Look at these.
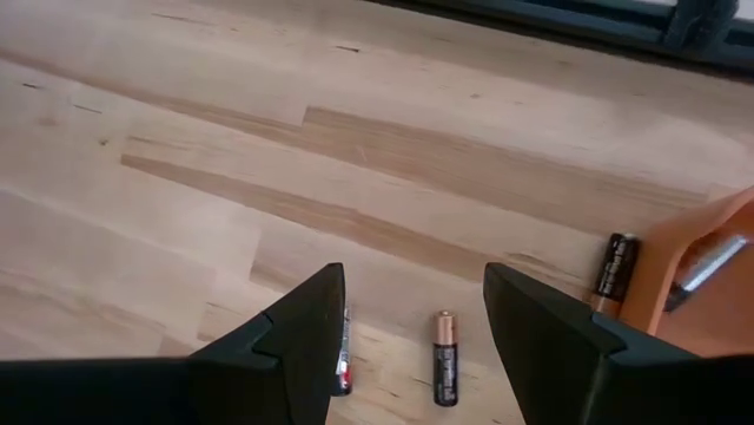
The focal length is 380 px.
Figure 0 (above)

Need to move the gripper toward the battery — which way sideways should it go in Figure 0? right
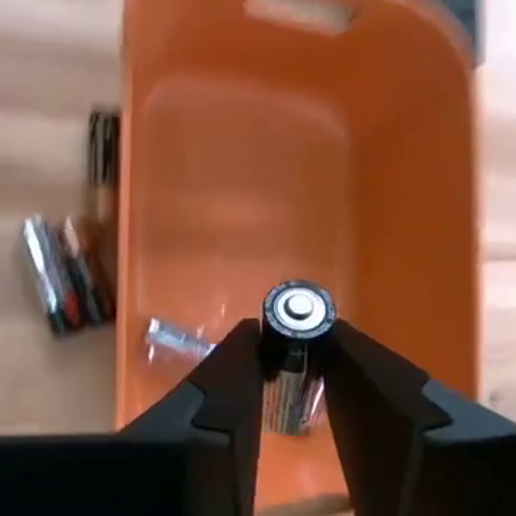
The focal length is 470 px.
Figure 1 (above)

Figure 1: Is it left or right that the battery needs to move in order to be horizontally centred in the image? right
